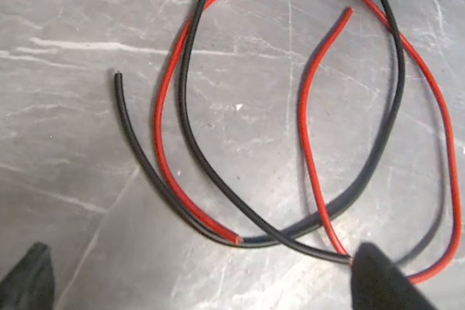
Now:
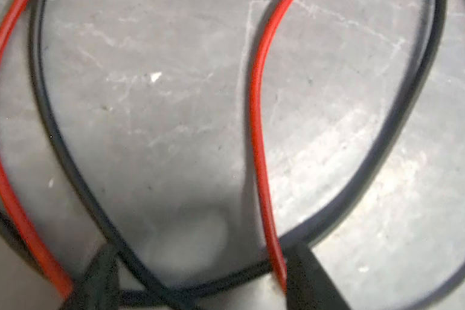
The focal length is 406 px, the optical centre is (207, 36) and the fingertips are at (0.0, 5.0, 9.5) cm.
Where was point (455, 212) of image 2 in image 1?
[417, 199]
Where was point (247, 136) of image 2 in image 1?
[298, 147]
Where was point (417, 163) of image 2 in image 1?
[392, 167]
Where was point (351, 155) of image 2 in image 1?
[354, 160]
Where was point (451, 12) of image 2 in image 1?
[406, 75]
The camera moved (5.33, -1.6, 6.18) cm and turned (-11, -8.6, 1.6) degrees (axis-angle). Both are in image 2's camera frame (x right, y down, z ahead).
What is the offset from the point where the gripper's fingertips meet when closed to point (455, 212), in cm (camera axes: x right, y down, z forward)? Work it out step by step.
Same point in image 1: (417, 199)
Lens distortion: small
Without the rotation = (417, 199) rotated by (11, 8.6, -1.6) degrees = (490, 118)
Shift in y = 118 − 212 = -94 px
Pixels from centre = 118 − 36 = 82 px
Depth = (focal length × move down − pixels from centre × move ahead) / shift = (406 × (-1.6) − 82 × 6.18) / (-94) = (-649.6 − 506.76) / (-94) = -1156.36 / (-94) = 12.3 cm
Right of the camera ≈ 7.6 cm
Down from the camera ≈ 5.0 cm
Offset = (right, down, depth) − fingertips = (7.6, 5.0, 12.3) − (0.0, 5.0, 9.5) = (7.6, 0.0, 2.8) cm
Is that point where the fingertips would close? no
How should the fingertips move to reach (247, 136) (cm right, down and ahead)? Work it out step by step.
Same point in image 1: (298, 147)
Lens distortion: small
Without the rotation = (298, 147) rotated by (11, 8.6, -1.6) degrees = (363, 66)
Shift in x = 363 − 247 = 116 px
Pixels from centre = 363 − 207 = 156 px
Depth = (focal length × move right − pixels from centre × move ahead) / shift = (406 × 5.33 − 156 × 6.18) / 116 = (2163.98 − 964.08) / 116 = 1199.9 / 116 = 10.3 cm
Right of the camera = (x − centre x) × depth / focal length = (247 − 207) × 10.3 / 406 = 1.0 cm
Down from the camera = (y − centre y) × depth / focal length = (136 − 36) × 10.3 / 406 = 2.5 cm
Offset = (right, down, depth) − fingertips = (1.0, 2.5, 10.3) − (0.0, 5.0, 9.5) = (1.0, -2.5, 0.8) cm
Is that point where the fingertips would close? no
